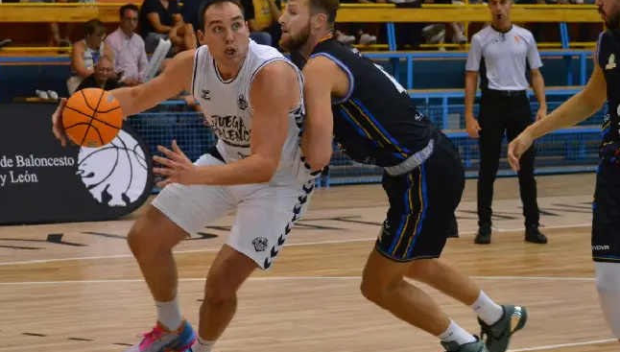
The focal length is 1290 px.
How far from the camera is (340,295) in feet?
29.2

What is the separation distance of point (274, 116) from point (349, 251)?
220 inches

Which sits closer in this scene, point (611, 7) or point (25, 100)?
point (611, 7)

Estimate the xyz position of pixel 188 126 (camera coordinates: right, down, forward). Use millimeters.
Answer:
(-1427, -586, 15168)

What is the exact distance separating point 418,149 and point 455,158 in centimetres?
25

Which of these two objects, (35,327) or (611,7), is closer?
(611,7)

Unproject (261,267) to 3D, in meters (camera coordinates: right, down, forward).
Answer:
(-0.22, 0.42, 5.91)

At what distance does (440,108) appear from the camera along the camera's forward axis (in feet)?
55.0

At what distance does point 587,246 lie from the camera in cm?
1141

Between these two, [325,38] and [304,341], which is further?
[304,341]

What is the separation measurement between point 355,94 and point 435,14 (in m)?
12.6

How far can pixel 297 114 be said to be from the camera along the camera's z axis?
19.7 ft

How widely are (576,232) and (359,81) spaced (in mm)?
6951

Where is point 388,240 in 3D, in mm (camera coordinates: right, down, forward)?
(368, 302, 6060)

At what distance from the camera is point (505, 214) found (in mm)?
13898

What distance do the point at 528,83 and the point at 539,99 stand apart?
264 mm

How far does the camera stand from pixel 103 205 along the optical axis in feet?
42.9

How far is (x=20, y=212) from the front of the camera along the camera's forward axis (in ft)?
42.3

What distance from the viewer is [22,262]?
10626 millimetres

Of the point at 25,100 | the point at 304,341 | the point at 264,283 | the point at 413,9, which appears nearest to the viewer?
the point at 304,341

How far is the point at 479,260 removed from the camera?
10.6 m

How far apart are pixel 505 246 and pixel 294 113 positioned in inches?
231

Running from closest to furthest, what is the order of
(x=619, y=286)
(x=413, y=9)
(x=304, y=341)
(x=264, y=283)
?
(x=619, y=286) < (x=304, y=341) < (x=264, y=283) < (x=413, y=9)
